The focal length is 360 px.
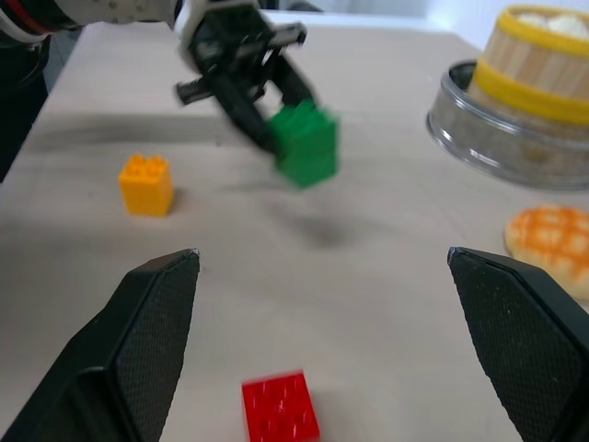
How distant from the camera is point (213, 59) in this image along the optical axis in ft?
0.782

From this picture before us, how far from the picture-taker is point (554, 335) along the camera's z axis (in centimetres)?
6.3

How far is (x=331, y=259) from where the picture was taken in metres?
0.269

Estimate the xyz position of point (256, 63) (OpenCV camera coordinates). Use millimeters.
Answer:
(-25, -115, 264)

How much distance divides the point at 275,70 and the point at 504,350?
0.825ft

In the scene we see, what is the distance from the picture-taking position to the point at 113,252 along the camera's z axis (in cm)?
25.3

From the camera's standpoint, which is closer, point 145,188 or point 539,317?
point 539,317

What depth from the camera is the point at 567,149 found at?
35.8 centimetres

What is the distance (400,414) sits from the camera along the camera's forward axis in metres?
0.191

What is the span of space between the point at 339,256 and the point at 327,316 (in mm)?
53

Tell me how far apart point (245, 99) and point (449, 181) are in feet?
0.751

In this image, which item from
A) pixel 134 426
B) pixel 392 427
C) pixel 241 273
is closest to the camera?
pixel 134 426

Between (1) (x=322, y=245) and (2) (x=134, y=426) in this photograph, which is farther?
(1) (x=322, y=245)

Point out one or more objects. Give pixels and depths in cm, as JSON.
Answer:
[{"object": "red cube", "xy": [279, 409], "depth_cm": 15.8}]

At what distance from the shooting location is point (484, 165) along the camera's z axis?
1.269ft

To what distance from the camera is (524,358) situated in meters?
0.071

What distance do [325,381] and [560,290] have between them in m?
0.154

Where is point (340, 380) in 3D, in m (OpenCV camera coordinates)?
(0.028, 0.090, 0.203)
